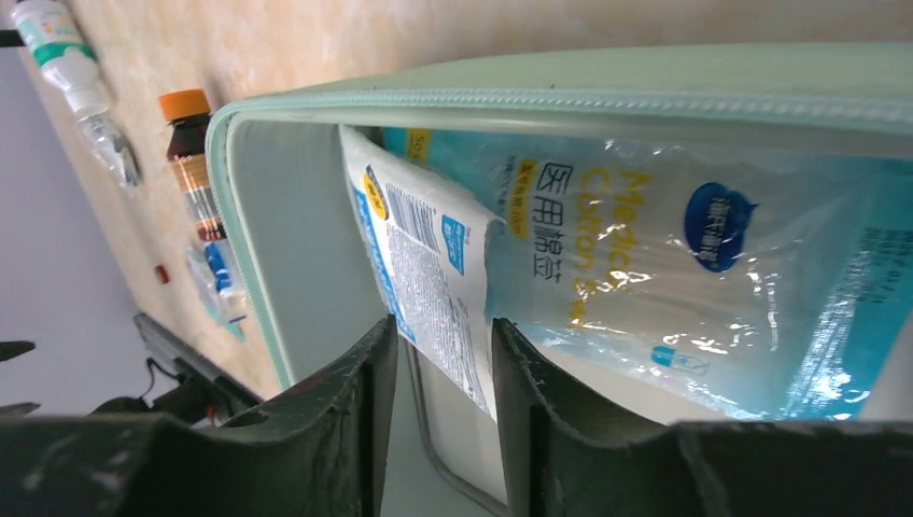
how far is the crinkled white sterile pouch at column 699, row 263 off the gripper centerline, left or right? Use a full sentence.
Compared with the fingertips, the crinkled white sterile pouch at column 699, row 263 sits off to the side by 70 millimeters to the right.

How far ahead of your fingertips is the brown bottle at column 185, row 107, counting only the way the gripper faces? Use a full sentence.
Measured along the approach axis, the fingertips are short of the brown bottle by 192 millimeters.

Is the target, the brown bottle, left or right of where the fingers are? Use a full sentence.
Horizontally, the brown bottle is offset from the gripper to the left.

